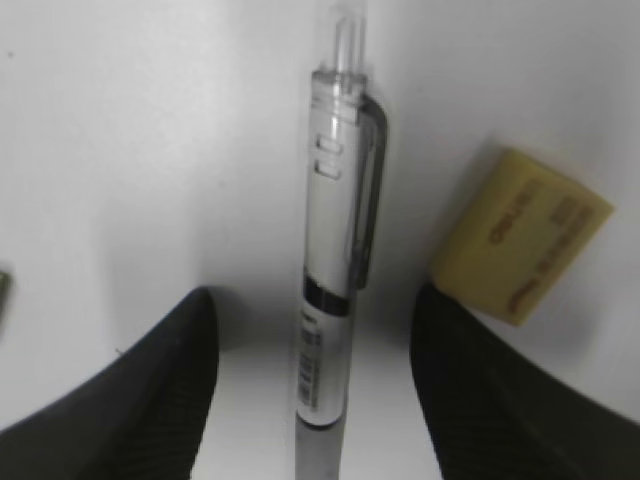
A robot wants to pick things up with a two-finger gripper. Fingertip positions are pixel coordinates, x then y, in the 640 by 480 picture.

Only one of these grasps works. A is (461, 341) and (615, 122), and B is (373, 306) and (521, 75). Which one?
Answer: A

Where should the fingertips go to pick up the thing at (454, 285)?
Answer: [[420, 184], [590, 277]]

